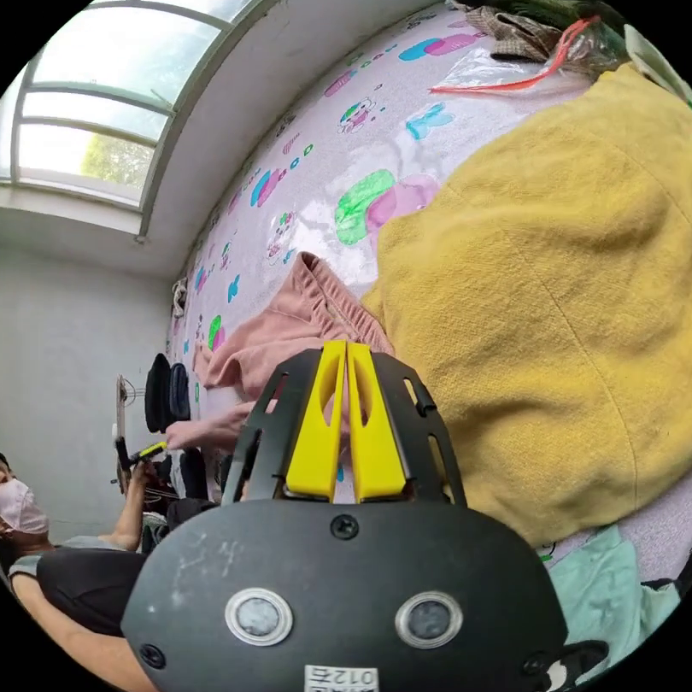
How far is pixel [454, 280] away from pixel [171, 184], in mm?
2561 mm
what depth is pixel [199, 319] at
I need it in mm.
1639 mm
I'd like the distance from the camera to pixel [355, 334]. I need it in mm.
537 mm
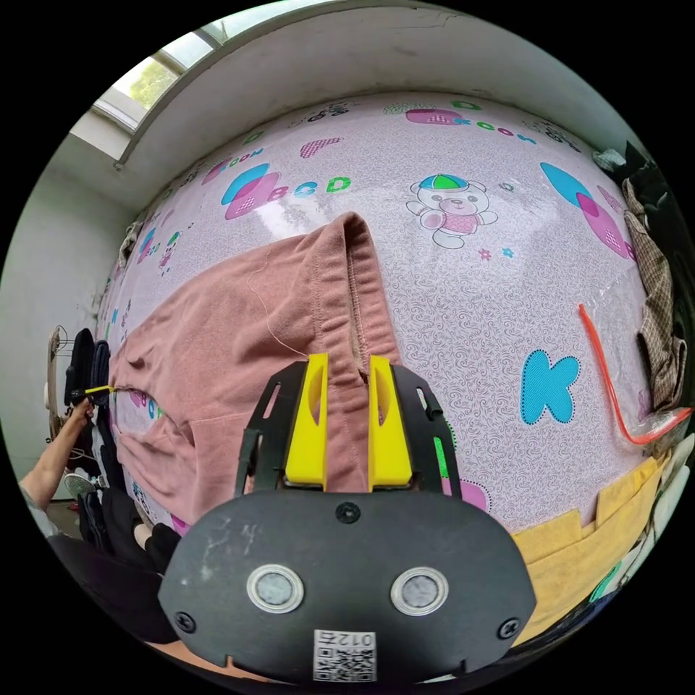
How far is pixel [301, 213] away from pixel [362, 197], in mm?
155 mm
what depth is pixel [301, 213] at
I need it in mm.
431 mm
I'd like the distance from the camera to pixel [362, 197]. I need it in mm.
391 mm
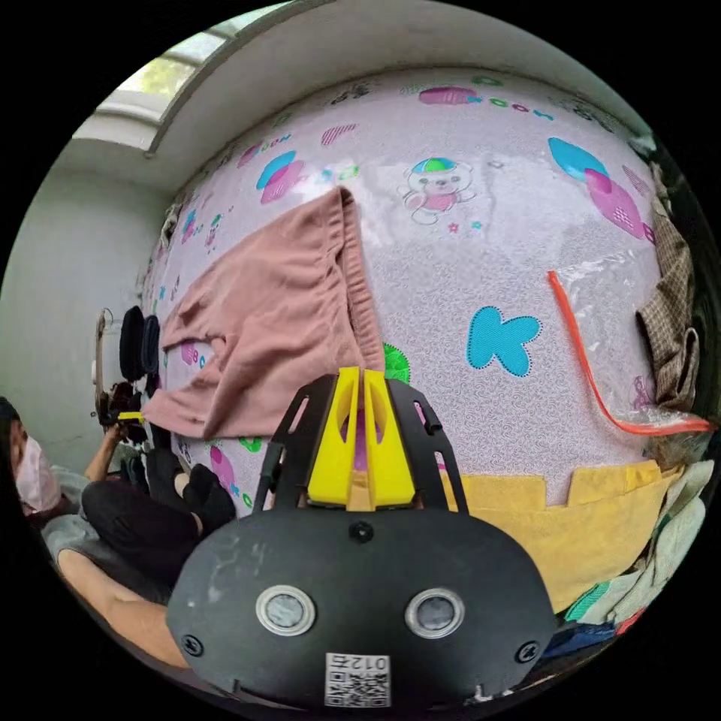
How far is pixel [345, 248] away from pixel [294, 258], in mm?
154 mm
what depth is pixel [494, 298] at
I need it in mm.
358 mm
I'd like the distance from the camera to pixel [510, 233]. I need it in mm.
330 mm
